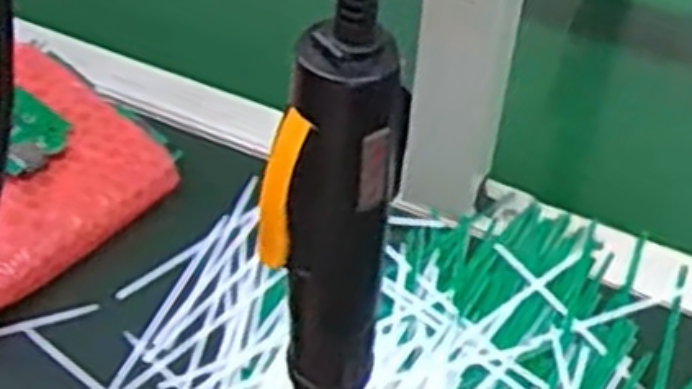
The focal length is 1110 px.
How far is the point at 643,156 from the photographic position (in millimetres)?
1162

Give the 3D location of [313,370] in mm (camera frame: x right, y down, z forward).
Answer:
(-12, 67, 420)

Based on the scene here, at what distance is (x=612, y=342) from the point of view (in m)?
0.59

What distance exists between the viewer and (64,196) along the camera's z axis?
0.64 metres

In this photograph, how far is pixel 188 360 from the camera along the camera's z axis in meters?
0.57

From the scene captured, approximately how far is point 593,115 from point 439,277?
60.8 centimetres

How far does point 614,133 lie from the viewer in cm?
116.9

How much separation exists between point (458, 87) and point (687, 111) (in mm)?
597

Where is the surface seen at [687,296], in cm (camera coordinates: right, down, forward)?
(19.0, 5.7, 61.7)

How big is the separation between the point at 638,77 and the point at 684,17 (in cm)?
9.2

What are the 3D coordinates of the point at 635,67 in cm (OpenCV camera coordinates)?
(28.5, -12.5, 110.4)

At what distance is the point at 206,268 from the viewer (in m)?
0.62

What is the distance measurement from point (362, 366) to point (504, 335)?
17.5 centimetres

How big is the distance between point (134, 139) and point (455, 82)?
19.7cm

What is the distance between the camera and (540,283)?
0.61 m

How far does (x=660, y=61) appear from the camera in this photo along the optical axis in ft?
3.56

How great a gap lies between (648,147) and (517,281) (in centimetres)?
60.0

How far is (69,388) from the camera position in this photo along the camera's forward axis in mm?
557
